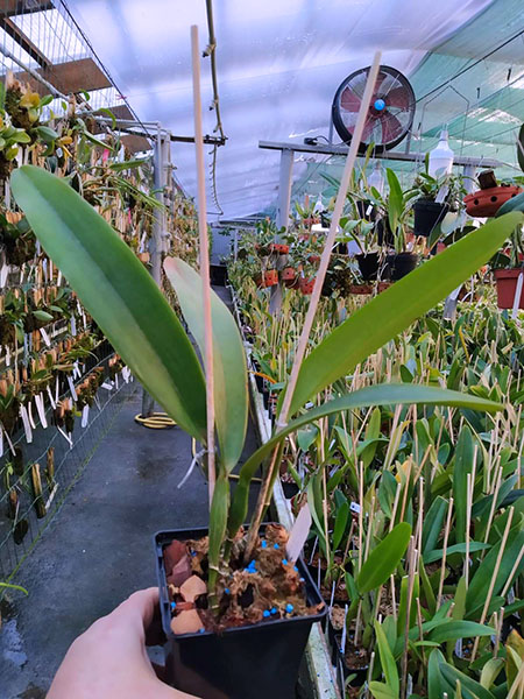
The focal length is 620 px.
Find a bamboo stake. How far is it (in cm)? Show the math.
Location: (205, 259)
Edges: (195, 25), (212, 496)
Size in the image = sqrt((212 - 195)**2 + (496 - 25)**2) = 471 px
True size ~ 31.4 cm
Depth = focal length * true size / size in the image = 620 * 31.4 / 471 = 41.3 cm
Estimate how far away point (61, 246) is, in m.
0.443
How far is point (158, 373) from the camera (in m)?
0.458
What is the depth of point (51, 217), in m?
0.451
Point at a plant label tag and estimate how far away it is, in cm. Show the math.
Location: (299, 534)
Edges: (291, 560), (307, 506)
Size in the image = sqrt((307 - 291)**2 + (560 - 506)**2) = 56 px
True size ~ 4.6 cm
Depth = focal length * true size / size in the image = 620 * 4.6 / 56 = 50.9 cm
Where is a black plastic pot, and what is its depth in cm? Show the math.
Location: (235, 647)
Edges: (161, 612), (297, 675)
Size in the image = sqrt((297 - 161)**2 + (675 - 612)**2) = 150 px
True size ~ 11.4 cm
Depth = focal length * true size / size in the image = 620 * 11.4 / 150 = 47.1 cm
